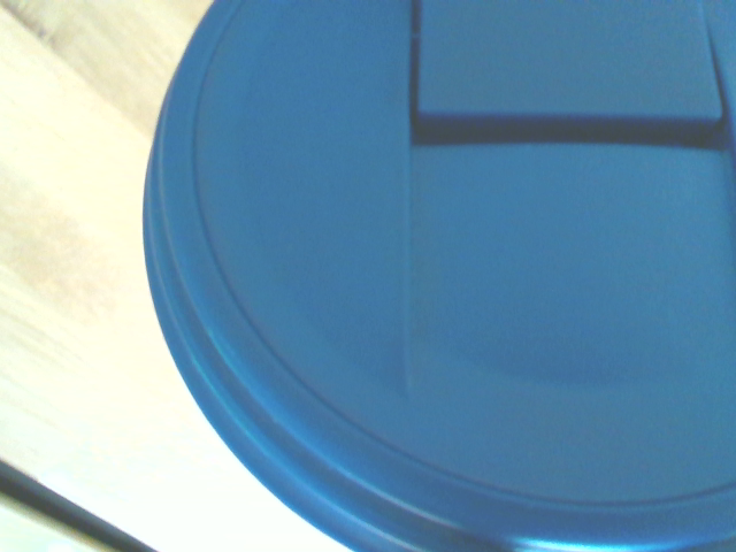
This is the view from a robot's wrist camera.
In the comparison between point [75, 201] and point [137, 501], the closer to the camera is point [75, 201].
The depth gap between point [62, 18] and the farther point [45, 294] is 0.05 meters.
Point [29, 38] has a depth from the camera of 0.33 meters.
Ranking point [31, 215] and point [62, 490] by depth, the farther comes out as point [62, 490].
